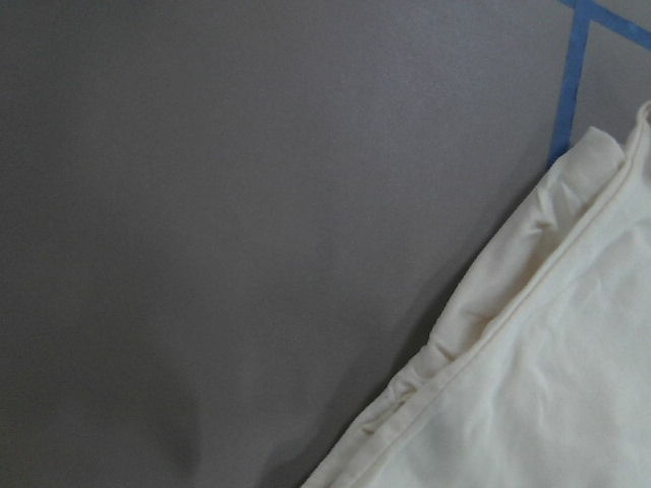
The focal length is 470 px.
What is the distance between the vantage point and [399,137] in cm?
19.0

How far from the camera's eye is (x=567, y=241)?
17.6 centimetres

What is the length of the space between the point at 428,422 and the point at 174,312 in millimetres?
93

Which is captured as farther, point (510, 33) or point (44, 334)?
point (510, 33)

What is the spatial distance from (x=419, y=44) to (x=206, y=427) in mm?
170

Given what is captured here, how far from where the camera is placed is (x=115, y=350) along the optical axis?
15.3cm

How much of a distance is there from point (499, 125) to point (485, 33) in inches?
1.64

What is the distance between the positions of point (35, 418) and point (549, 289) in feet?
0.588

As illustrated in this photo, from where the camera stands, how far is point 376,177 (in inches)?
7.29

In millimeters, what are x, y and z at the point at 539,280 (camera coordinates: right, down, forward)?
(78, 12, 173)

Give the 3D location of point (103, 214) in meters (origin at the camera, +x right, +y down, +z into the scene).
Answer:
(-0.074, -0.011, 0.156)

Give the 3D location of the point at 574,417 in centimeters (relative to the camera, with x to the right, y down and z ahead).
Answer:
(9.6, 6.6, 18.2)

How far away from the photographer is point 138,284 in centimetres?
15.7

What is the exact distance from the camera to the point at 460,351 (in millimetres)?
170

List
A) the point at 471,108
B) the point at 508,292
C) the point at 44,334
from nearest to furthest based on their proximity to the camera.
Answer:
the point at 44,334, the point at 508,292, the point at 471,108

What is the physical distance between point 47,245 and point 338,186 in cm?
10.1

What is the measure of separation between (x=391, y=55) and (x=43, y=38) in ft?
0.414

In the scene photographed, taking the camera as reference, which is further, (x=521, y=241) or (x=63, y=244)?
(x=521, y=241)

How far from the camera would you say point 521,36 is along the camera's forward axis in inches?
8.39

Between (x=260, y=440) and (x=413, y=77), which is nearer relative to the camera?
(x=260, y=440)

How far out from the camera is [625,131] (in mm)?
227

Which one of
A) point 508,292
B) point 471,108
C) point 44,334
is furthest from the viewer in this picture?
point 471,108

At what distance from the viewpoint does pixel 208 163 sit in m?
0.168
